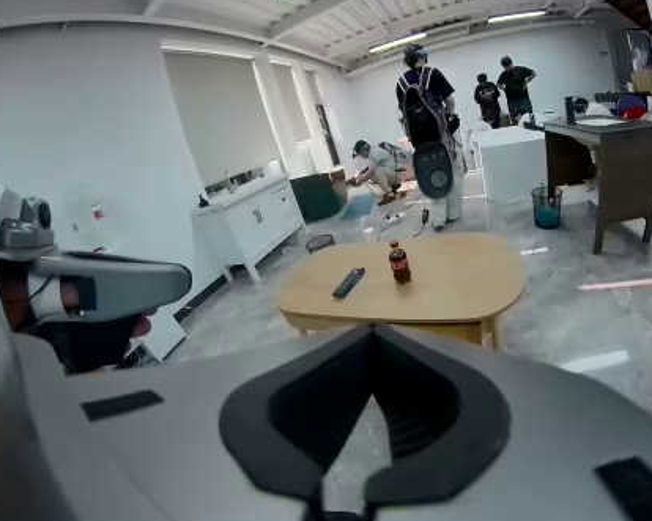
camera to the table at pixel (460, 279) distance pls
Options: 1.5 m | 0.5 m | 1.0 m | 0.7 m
0.7 m
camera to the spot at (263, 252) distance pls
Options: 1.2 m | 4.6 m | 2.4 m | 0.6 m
2.4 m
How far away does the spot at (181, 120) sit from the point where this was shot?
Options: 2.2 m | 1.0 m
2.2 m
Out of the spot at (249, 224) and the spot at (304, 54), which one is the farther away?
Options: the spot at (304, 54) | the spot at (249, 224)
the spot at (304, 54)
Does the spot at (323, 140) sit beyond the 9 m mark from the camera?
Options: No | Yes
No
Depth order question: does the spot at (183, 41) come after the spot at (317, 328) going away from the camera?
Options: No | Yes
Yes
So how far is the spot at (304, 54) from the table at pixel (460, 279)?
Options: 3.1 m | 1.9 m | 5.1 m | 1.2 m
5.1 m
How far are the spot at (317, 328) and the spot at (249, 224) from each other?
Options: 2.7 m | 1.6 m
1.6 m
